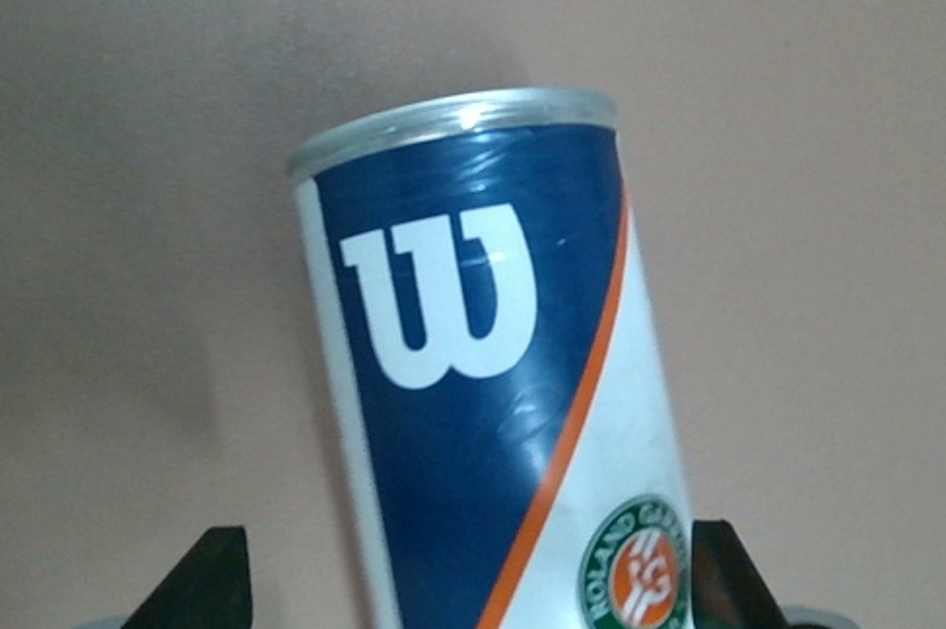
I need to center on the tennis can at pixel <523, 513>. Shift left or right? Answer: The tennis can at pixel <523, 513>? right.
